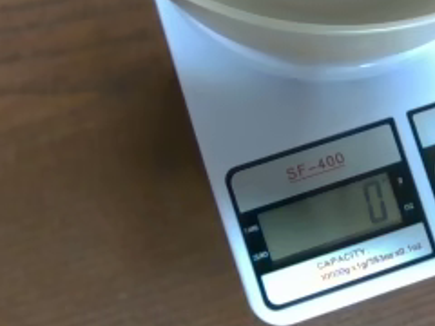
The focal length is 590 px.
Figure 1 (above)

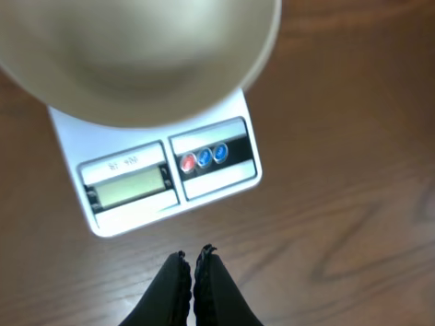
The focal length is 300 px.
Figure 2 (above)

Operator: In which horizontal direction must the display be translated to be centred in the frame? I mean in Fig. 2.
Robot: right
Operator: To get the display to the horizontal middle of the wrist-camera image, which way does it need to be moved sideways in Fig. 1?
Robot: left
